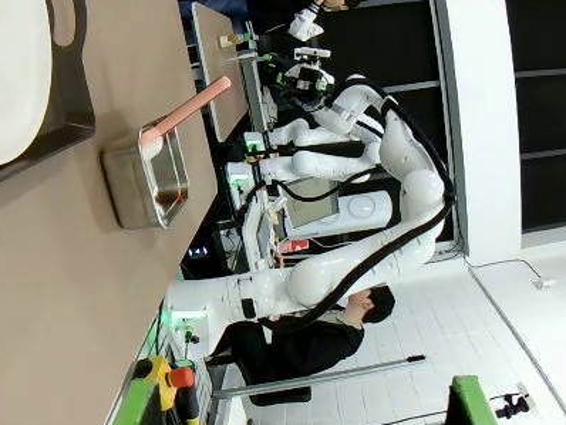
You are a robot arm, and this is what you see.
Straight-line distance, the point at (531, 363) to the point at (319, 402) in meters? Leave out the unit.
1.58
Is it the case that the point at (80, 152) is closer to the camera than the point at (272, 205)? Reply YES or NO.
YES
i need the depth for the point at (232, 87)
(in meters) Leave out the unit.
2.67
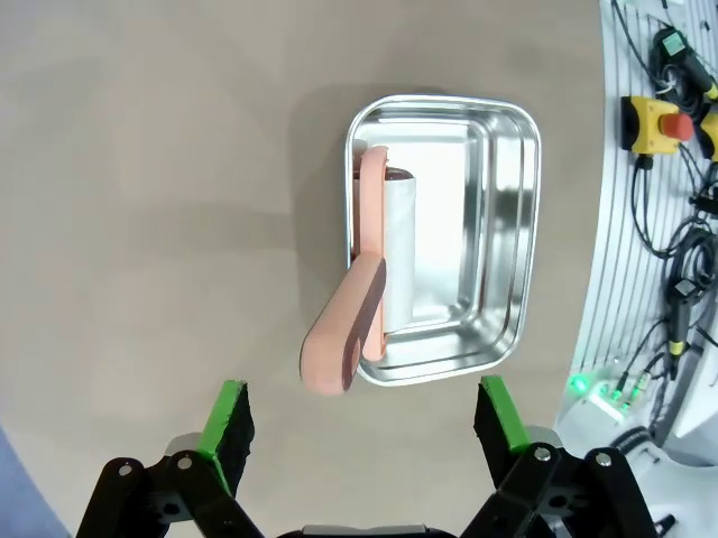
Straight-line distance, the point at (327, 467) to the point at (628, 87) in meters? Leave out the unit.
0.63
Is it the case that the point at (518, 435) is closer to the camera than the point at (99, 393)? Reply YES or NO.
YES
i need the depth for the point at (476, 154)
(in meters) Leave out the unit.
0.29
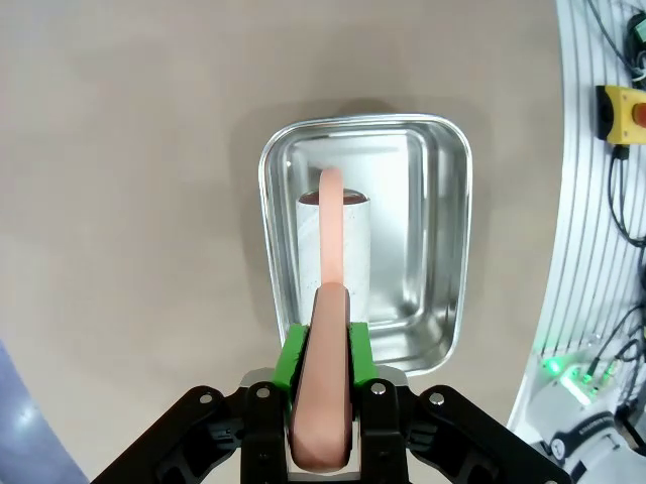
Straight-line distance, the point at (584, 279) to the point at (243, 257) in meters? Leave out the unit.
0.52
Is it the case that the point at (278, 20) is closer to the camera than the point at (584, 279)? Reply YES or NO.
YES
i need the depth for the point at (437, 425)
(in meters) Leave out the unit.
0.09
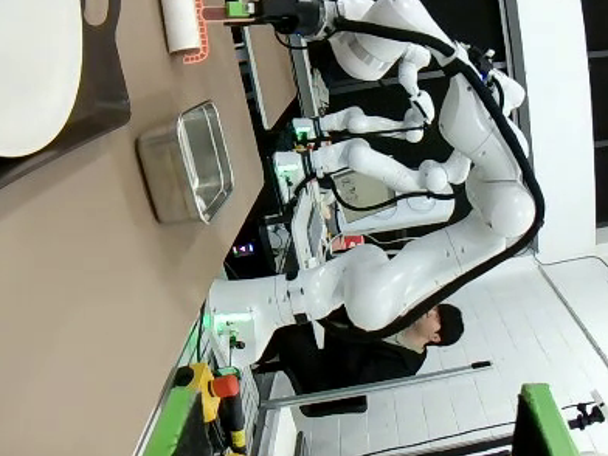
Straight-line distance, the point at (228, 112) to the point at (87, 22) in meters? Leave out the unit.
0.55
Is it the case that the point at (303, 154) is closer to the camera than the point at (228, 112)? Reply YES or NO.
NO
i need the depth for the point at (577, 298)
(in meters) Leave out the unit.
4.12
